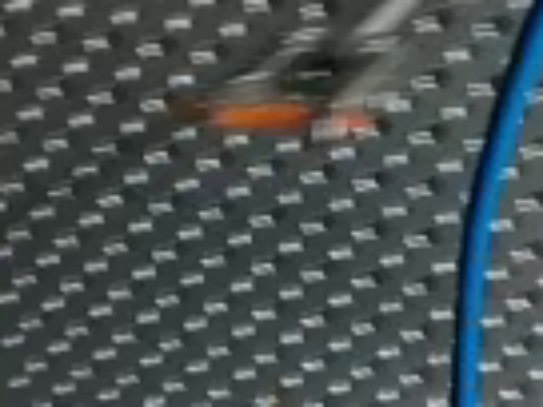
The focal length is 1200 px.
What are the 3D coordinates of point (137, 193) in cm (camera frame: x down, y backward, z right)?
(-0.3, -47.3, -5.0)

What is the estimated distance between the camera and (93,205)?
0.48 meters

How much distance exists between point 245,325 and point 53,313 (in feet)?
0.27

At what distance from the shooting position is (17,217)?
0.50 m

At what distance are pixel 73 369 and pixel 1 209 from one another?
7.2 cm

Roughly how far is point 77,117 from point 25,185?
0.130ft

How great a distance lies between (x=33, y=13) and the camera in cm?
45.8

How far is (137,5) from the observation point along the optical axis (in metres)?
0.44

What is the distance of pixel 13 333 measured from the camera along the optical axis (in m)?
0.52

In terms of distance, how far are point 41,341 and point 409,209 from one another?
0.565ft

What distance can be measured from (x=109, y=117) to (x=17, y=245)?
0.241 feet

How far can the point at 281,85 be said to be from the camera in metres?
0.28

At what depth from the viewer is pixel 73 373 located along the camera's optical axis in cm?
51.9

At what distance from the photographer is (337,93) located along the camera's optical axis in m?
0.27

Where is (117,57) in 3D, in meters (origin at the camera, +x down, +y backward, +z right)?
(-0.051, -0.453, -0.053)

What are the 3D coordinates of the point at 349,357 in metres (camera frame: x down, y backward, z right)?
(0.060, -0.470, 0.030)

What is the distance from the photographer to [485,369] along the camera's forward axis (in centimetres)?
45.3

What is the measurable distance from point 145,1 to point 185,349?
139 mm
